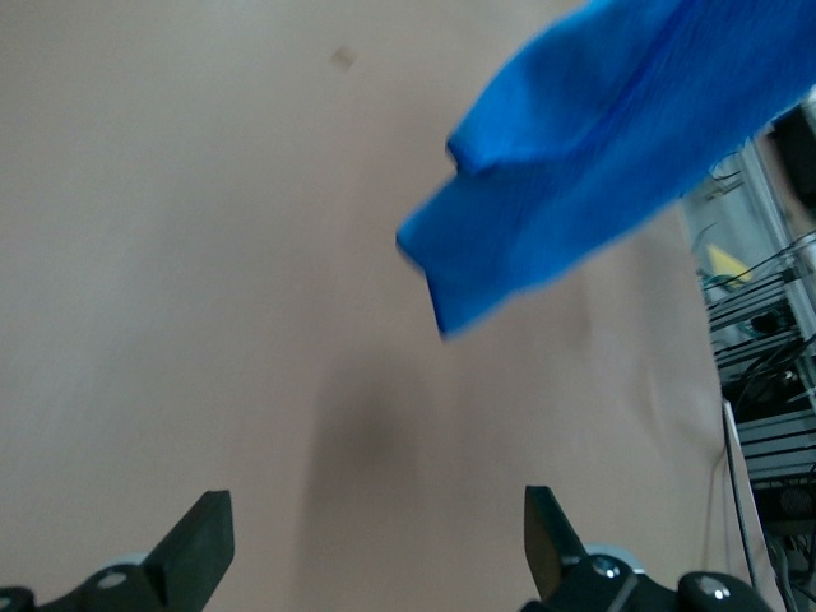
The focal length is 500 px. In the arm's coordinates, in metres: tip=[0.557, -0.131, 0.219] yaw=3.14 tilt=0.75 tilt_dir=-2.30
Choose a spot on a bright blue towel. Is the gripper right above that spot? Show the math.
Bright blue towel: at (616, 109)
Going straight down, the gripper lands at: (227, 526)
Offset right in the picture ≈ 0.089 m
Offset up in the picture ≈ 0.167 m
Picture right, in the arm's axes = (cos(yaw), sin(yaw)) = (cos(3.14), sin(3.14)) = (-1.000, 0.002)
Picture up, in the arm's axes = (-sin(yaw), cos(yaw)) = (-0.002, -1.000)
Move = offset right × picture right + offset up × picture up = 0.089 × (-1.000, 0.002) + 0.167 × (-0.002, -1.000) = (-0.089, -0.167) m
Target = tip + move = (0.557, -0.131) + (-0.089, -0.167) = (0.468, -0.298) m
Distance to move = √((-0.089)² + (-0.167)²) = 0.189 m
Lined up (within 0.02 m)? 0.189 ≥ 0.02, so no
